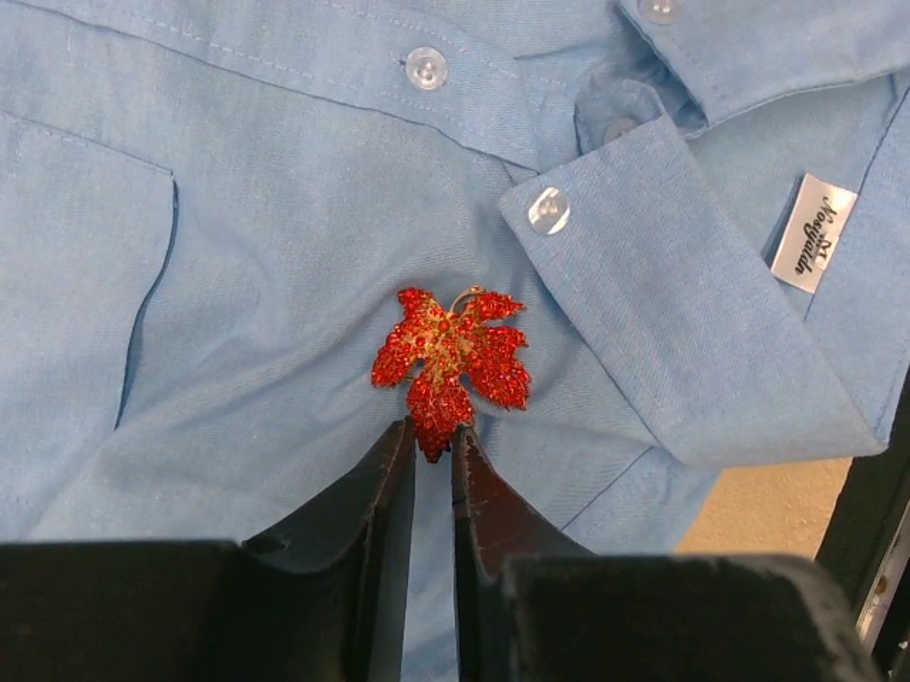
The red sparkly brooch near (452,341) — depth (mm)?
146mm or so.
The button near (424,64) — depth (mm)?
150mm or so.
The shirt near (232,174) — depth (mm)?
154mm or so.
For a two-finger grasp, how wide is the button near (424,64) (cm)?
The button near (424,64): about 1.1cm.
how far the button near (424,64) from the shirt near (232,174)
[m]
About 0.061m.
